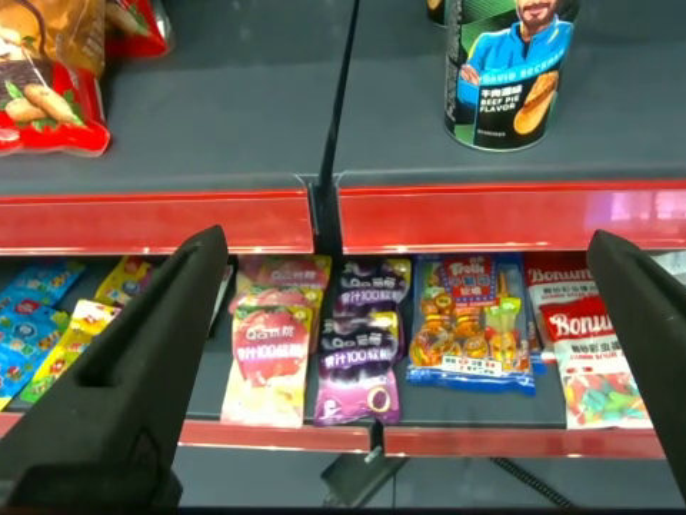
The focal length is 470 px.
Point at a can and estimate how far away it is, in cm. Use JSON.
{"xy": [510, 35], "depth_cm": 21.6}
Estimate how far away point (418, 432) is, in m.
0.587
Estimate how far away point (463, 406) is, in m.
0.592
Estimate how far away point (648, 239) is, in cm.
27.3
